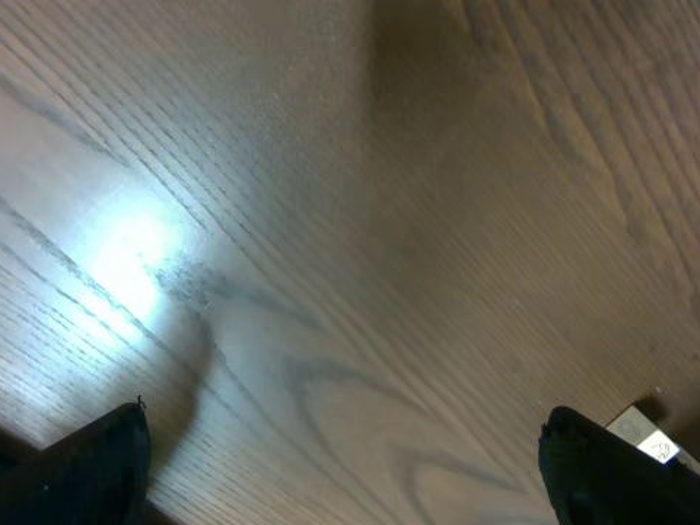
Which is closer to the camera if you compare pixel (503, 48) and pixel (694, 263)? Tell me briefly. Of pixel (503, 48) and pixel (694, 263), the shallower in depth is pixel (503, 48).
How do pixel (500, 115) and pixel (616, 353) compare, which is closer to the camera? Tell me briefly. In the depth comparison of pixel (500, 115) and pixel (616, 353), the closer one is pixel (500, 115).
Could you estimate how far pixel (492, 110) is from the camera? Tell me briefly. Pixel (492, 110) has a depth from the camera of 272 mm.
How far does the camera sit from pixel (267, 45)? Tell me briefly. The distance from the camera to pixel (267, 45) is 247 mm.
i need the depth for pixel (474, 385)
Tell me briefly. From where the picture was taken, pixel (474, 385) is about 332 mm away.
